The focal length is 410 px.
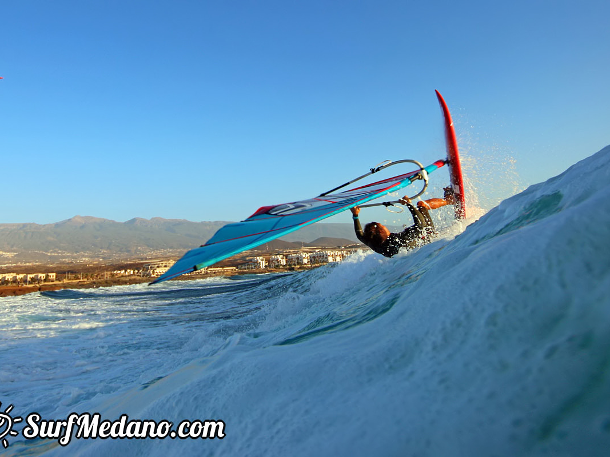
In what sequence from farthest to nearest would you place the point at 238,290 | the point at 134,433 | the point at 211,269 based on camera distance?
the point at 211,269
the point at 238,290
the point at 134,433

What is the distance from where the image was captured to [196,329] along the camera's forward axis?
296 inches

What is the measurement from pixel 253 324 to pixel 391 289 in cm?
348

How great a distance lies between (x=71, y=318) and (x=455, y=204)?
9.74m

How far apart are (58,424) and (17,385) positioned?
1.85 metres

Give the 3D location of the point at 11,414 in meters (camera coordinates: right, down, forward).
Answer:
(-2.59, 1.64, 3.62)

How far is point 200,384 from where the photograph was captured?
7.12 feet

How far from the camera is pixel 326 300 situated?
6816mm

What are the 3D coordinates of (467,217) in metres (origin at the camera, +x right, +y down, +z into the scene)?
(3.26, -0.22, 8.11)

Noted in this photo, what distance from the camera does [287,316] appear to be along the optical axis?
6.59 m

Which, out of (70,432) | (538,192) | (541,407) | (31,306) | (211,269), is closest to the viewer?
(541,407)

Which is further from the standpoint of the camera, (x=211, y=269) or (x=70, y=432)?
(x=211, y=269)

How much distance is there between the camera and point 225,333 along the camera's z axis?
650cm

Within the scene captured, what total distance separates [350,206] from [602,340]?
184 inches

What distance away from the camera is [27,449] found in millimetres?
2677

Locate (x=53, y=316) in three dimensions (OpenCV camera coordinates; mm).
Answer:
(-6682, 2349, 10879)

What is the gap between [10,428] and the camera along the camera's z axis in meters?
3.22

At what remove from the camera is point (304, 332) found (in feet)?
12.1

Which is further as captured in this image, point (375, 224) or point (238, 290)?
point (238, 290)

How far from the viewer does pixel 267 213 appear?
280 inches

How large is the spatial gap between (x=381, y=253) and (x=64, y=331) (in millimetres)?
6483

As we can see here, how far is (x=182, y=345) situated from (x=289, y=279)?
1208 centimetres

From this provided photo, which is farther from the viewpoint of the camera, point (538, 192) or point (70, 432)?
point (538, 192)
